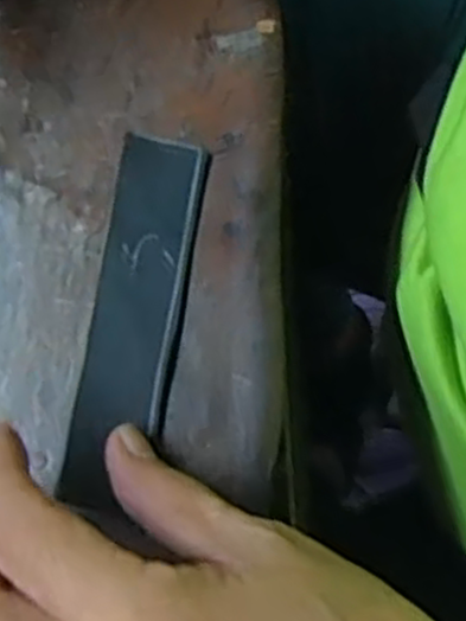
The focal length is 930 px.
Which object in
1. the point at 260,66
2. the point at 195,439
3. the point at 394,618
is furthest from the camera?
the point at 260,66

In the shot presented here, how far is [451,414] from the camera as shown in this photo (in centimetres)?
33.1

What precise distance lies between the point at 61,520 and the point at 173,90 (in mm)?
152

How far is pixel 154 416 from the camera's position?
10.96 inches

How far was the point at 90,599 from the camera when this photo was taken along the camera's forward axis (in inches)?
8.07

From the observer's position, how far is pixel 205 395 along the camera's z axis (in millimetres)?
281

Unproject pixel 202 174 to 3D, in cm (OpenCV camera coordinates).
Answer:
(-0.9, -4.3, 29.9)

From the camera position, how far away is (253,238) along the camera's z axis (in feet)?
0.95

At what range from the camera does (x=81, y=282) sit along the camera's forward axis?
295mm

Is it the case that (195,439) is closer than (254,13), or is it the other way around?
(195,439)

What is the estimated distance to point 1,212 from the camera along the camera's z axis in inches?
12.02

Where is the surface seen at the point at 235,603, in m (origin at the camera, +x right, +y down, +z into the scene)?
(0.001, 0.067, 0.210)

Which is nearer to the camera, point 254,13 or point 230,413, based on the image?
point 230,413

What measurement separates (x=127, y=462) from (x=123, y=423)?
2.1 cm

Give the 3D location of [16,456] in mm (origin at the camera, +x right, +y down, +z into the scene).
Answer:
(-55, 38, 239)

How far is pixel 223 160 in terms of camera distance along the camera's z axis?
0.983 ft

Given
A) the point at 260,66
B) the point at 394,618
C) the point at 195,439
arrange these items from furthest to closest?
the point at 260,66 → the point at 195,439 → the point at 394,618

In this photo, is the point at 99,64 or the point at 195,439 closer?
the point at 195,439

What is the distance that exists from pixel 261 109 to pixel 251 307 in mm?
67

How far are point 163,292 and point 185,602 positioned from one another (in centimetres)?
11.0

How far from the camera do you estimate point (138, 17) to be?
0.32 m

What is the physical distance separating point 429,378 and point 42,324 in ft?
0.46

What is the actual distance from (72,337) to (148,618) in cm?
11.1
